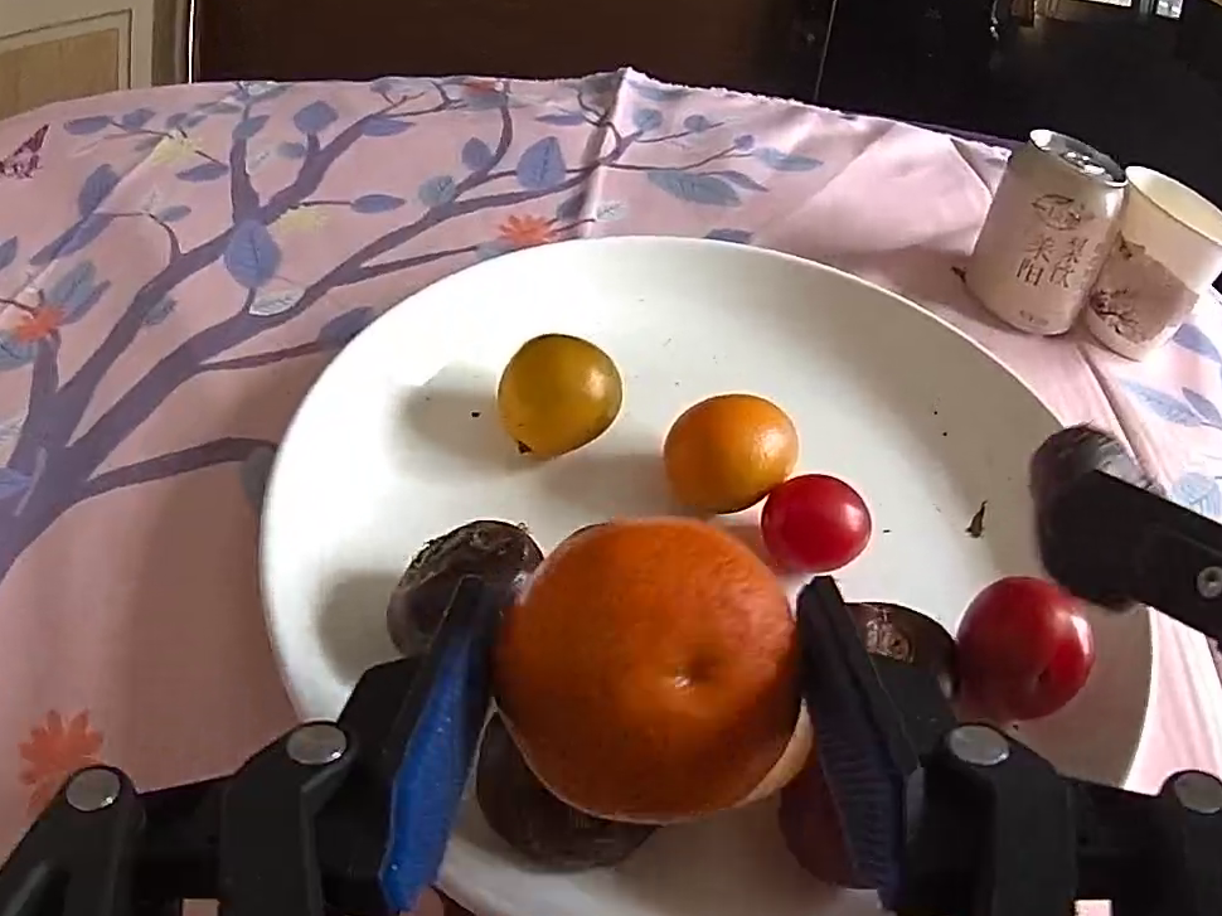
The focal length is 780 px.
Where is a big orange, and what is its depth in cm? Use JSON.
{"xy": [644, 655], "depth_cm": 9.5}
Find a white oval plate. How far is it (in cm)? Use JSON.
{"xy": [392, 450], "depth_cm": 22.3}
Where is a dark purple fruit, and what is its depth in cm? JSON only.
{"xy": [498, 553], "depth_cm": 16.9}
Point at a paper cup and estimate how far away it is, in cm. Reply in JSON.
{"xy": [1169, 246], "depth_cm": 30.1}
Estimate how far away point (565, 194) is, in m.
0.368
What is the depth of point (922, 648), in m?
0.180
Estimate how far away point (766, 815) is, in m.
0.164
